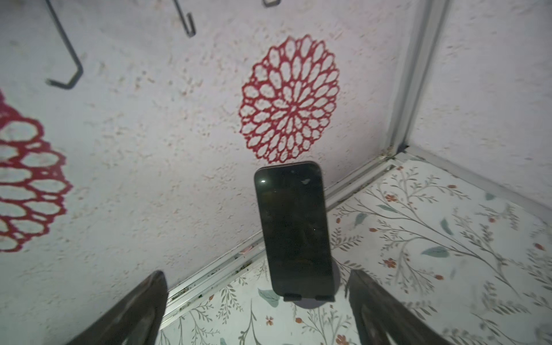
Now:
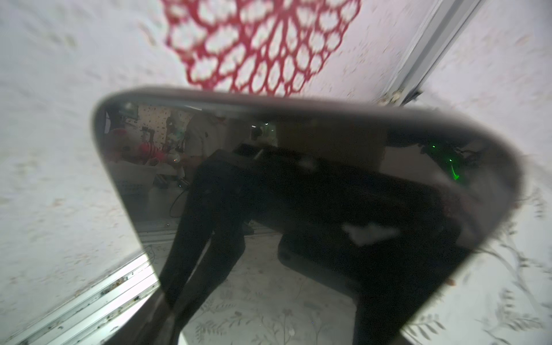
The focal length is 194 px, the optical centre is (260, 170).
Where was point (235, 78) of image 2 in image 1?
[269, 144]
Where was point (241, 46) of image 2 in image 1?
[272, 129]
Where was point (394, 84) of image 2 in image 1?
[386, 142]
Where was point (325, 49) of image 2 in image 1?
[320, 126]
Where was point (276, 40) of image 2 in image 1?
[289, 125]
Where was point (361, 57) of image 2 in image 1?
[348, 127]
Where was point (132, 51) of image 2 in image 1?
[226, 136]
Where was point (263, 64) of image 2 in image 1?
[284, 137]
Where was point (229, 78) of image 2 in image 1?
[266, 145]
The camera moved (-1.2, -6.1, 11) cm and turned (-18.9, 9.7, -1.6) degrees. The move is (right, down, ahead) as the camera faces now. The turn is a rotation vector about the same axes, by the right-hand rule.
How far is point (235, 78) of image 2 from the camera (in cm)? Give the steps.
Same point in image 1: (269, 144)
Lens distortion: small
With the camera's turn undone = (269, 144) rotated by (18.9, -9.7, 1.6) degrees = (237, 72)
Disparity in y = 72 - 78 = -6 px, too small to triangulate
Depth ≈ 15.3 cm
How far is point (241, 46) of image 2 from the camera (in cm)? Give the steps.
Same point in image 1: (272, 129)
Lens distortion: small, but non-square pixels can throw off triangulation
Depth ≈ 13.7 cm
